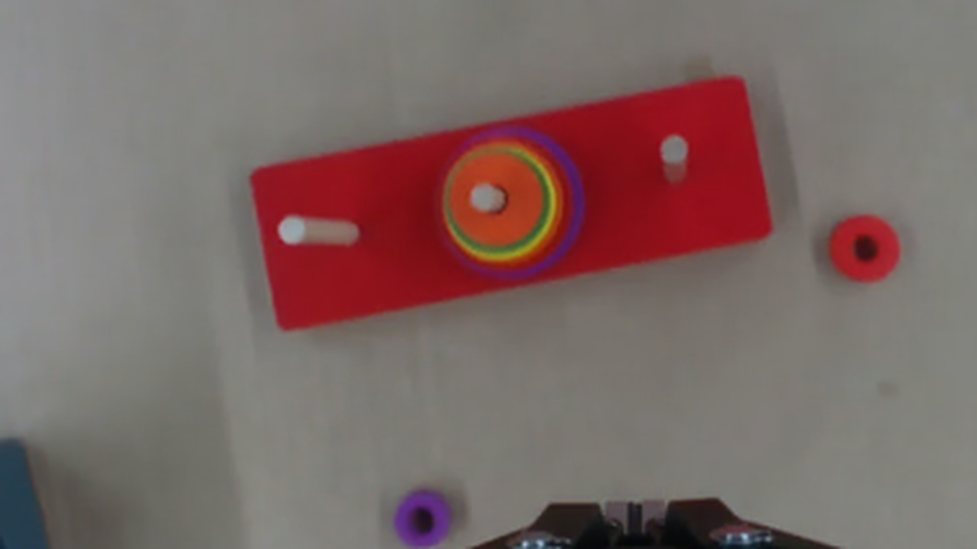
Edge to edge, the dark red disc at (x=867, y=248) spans 24mm.
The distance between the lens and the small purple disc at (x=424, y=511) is 425mm.
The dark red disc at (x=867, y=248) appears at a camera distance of 421mm.
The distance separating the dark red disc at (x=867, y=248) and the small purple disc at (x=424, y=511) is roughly 188mm.
